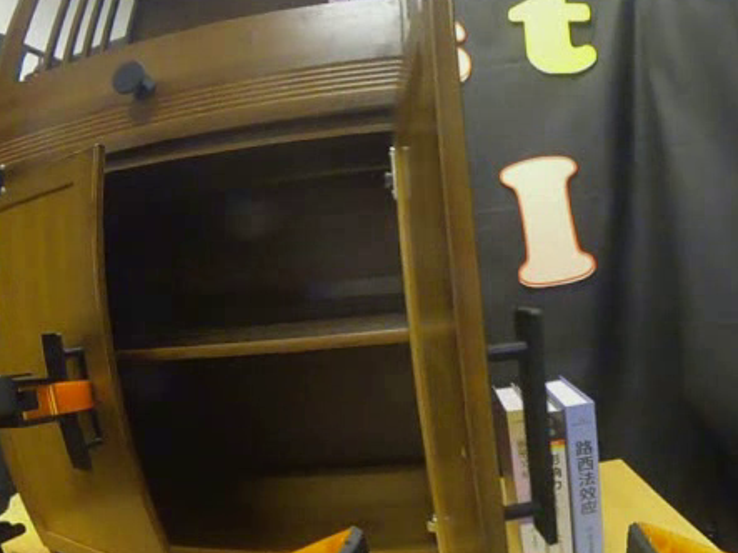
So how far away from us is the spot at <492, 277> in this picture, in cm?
109.6cm.
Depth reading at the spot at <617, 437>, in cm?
104.3cm.
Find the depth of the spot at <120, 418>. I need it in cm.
37.2cm.
